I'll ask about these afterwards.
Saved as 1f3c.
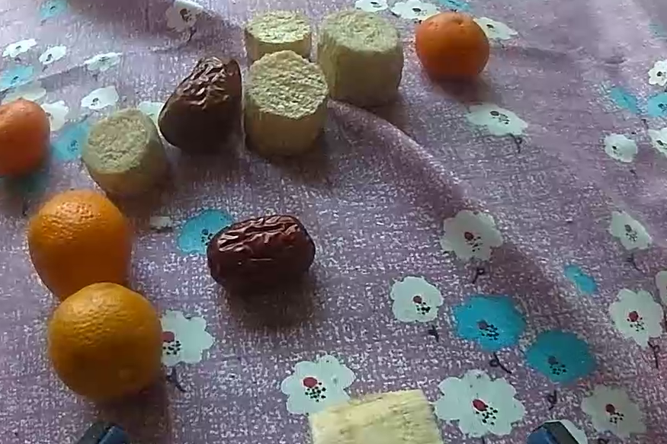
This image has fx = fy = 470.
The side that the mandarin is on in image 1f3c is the left.
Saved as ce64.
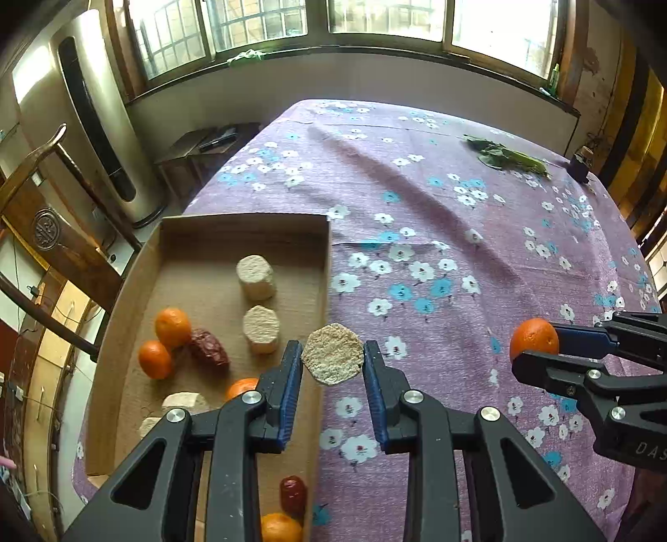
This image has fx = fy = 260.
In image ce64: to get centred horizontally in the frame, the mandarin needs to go right.
